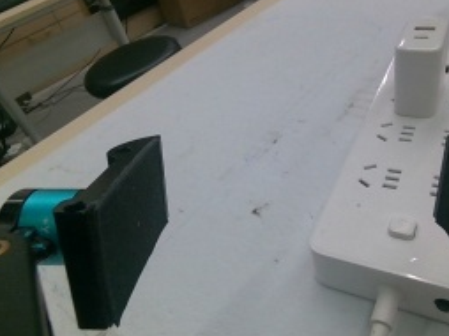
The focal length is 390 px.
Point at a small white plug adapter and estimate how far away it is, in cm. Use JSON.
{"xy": [421, 48], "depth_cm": 22.6}
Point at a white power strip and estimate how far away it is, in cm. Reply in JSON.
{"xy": [382, 244], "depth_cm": 18.7}
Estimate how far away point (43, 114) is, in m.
1.976
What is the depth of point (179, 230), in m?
0.266
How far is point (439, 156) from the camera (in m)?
0.224
